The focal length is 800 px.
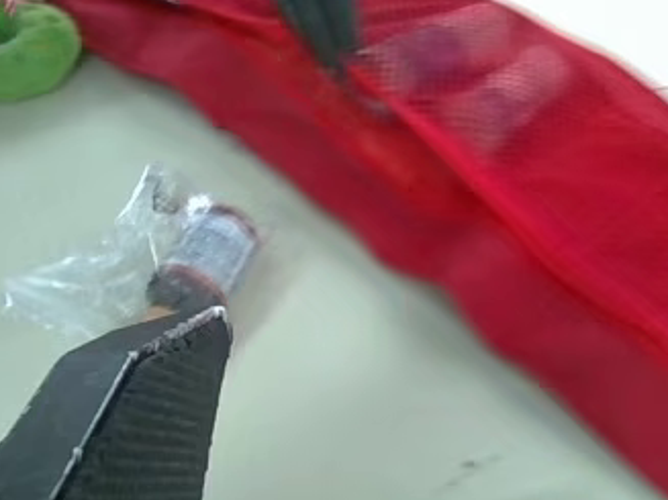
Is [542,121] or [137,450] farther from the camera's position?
[542,121]

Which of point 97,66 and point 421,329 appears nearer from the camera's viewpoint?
point 421,329

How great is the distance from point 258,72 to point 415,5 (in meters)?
0.10

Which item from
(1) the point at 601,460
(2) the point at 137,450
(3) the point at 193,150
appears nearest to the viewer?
(2) the point at 137,450

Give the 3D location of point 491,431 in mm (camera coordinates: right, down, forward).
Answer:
(55, 64, 274)

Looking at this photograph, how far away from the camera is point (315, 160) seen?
352 mm

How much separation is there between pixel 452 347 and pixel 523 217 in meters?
0.06

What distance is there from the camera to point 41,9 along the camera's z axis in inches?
15.22

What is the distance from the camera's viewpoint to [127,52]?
1.276 feet

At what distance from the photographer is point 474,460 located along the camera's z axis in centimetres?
26.6

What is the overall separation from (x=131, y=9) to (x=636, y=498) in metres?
0.32

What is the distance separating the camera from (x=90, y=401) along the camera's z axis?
0.228 feet

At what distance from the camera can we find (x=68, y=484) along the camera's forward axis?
0.204ft

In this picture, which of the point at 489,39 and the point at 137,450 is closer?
the point at 137,450

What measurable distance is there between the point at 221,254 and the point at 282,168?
68 mm

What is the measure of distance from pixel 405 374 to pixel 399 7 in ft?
0.68

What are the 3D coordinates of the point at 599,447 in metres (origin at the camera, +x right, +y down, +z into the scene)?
(0.094, 0.070, 0.271)

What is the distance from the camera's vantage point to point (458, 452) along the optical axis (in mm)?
268

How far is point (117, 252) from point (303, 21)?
0.411 feet

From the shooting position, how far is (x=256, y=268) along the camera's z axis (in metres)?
0.32

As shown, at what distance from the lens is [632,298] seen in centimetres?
29.6

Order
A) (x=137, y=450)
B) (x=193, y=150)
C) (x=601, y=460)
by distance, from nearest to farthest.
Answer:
(x=137, y=450), (x=601, y=460), (x=193, y=150)

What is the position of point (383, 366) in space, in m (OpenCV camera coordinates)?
(0.018, 0.043, 0.290)
